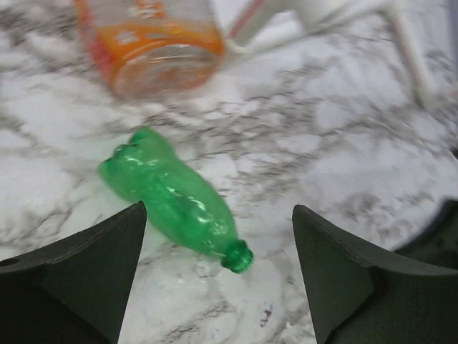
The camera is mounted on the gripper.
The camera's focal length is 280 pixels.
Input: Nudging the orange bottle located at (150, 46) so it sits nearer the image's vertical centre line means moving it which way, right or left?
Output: Right.
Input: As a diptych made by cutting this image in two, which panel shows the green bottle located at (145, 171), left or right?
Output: Left.
